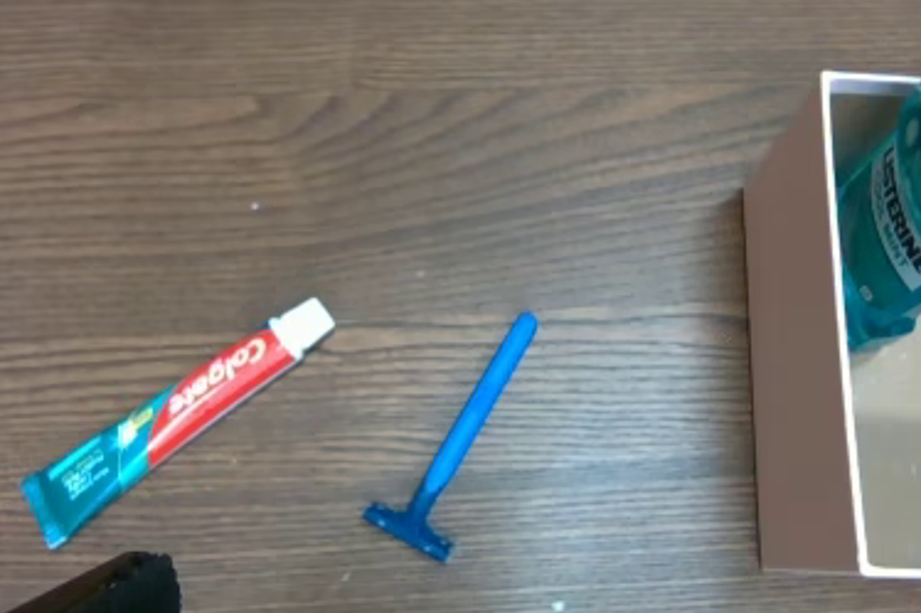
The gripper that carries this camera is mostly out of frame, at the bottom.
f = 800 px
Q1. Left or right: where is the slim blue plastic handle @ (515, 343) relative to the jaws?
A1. That's left.

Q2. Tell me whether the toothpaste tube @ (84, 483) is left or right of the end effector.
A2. Should be left.

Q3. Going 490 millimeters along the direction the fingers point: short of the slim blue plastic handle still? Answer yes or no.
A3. no

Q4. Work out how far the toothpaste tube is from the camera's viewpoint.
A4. I'd say 334 millimeters.

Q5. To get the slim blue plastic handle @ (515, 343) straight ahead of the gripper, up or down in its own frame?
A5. Go down.

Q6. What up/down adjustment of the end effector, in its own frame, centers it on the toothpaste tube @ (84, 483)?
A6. You'd move 138 millimeters down.

